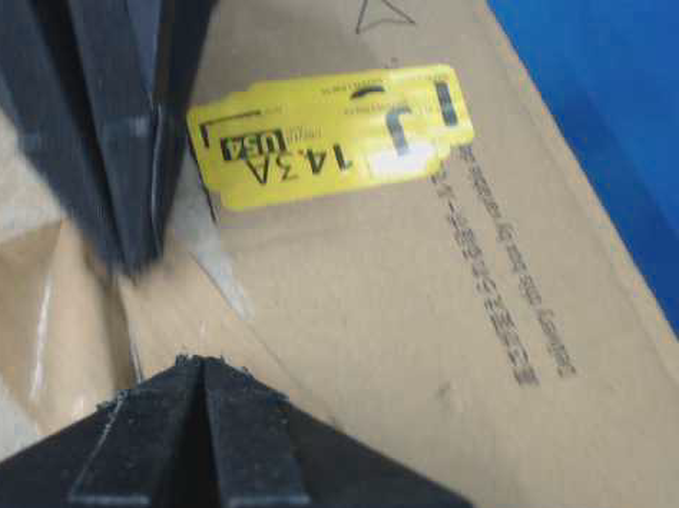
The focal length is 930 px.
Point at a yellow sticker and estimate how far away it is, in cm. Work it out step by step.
Location: (282, 142)
Edges: (196, 155), (466, 107)
Size in pixels = sqrt((466 - 196)**2 + (155 - 107)**2) = 274 px
True size ~ 6.0 cm
Distance = focal length * true size / size in pixels = 930 * 6.0 / 274 = 20.4 cm
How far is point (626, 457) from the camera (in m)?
0.158
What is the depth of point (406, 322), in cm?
17.4
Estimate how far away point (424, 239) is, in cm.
18.4
